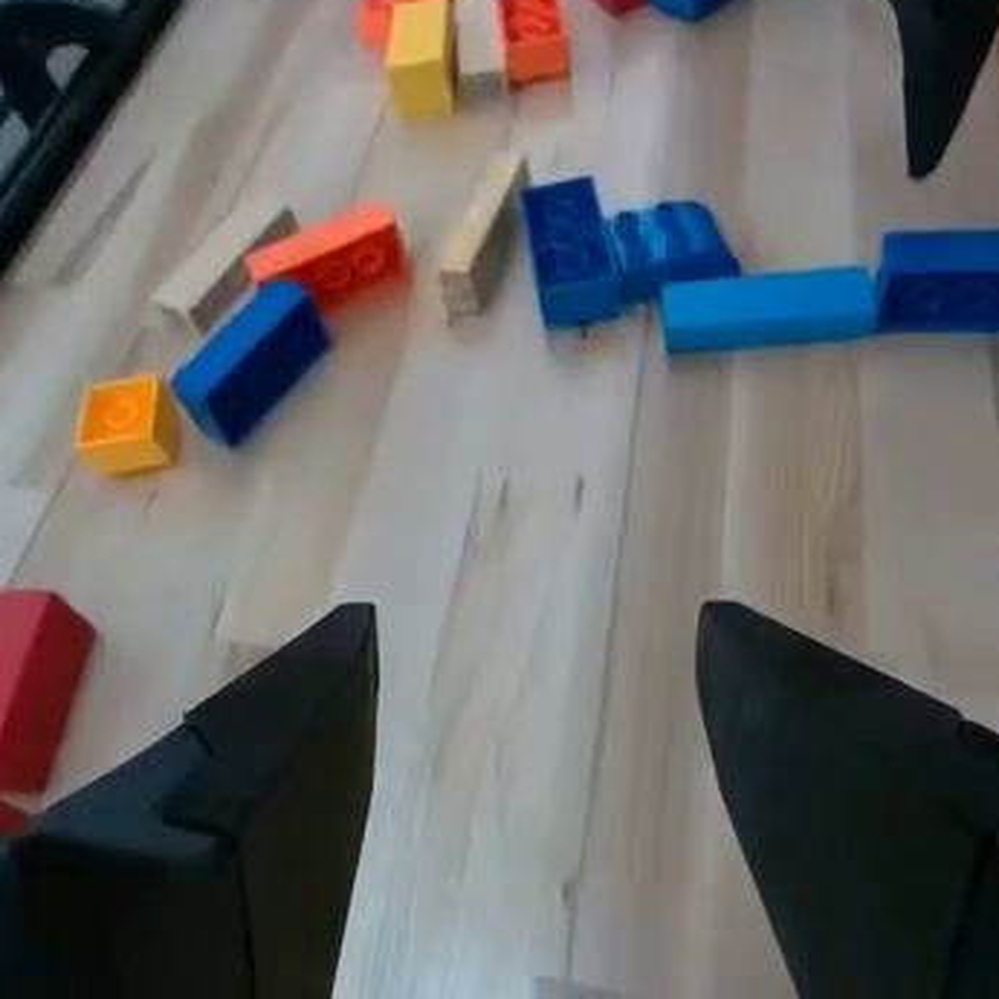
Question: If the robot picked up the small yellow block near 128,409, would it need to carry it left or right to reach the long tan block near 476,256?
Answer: right

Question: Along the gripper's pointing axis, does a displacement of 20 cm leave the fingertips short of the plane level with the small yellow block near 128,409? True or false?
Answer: true

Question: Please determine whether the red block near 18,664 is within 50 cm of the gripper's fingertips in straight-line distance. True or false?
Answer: true

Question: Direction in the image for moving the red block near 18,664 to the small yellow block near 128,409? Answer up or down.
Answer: up

